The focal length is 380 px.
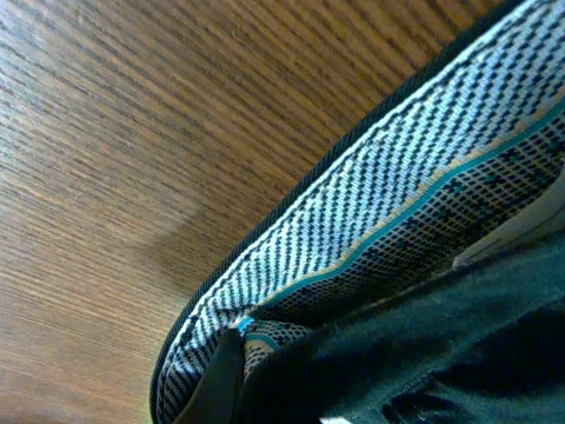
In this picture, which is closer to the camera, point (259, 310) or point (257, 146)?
point (257, 146)

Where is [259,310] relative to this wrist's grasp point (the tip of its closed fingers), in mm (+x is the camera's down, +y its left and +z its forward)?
(-7, -2, 10)

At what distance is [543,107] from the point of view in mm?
69

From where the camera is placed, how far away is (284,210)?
83mm

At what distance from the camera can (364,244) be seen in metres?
0.090

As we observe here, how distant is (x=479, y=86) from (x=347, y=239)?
4.0 centimetres

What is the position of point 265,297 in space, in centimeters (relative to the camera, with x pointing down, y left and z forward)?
(2.3, 0.5, 10.1)

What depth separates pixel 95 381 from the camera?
0.472 ft

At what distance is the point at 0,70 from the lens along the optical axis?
0.200 ft

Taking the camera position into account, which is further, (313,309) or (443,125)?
(313,309)

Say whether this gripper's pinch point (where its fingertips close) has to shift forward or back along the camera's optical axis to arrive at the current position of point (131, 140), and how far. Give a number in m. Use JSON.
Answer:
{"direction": "back", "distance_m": 0.024}

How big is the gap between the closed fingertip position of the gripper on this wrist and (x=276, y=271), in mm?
20

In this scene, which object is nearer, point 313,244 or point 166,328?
point 313,244

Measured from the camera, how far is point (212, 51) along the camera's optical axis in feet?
0.197

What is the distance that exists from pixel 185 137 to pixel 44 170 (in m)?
0.032

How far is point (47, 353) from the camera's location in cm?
13.0

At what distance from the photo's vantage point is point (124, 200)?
8.1 cm

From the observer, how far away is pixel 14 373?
0.142 meters

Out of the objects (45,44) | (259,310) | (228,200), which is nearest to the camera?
(45,44)

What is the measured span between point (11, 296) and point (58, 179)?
5.4 centimetres

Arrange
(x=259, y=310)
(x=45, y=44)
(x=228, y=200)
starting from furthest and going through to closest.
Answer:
(x=259, y=310)
(x=228, y=200)
(x=45, y=44)

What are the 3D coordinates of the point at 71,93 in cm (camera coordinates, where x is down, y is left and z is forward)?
(-2.1, 3.7, 6.4)

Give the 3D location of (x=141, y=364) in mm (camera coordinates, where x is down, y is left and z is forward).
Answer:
(55, 51, 134)

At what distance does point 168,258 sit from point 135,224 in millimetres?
13

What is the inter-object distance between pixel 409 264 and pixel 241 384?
5.1 centimetres

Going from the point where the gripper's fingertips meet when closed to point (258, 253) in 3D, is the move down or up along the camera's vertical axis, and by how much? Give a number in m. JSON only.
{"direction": "up", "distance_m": 0.024}

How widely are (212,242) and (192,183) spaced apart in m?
0.018
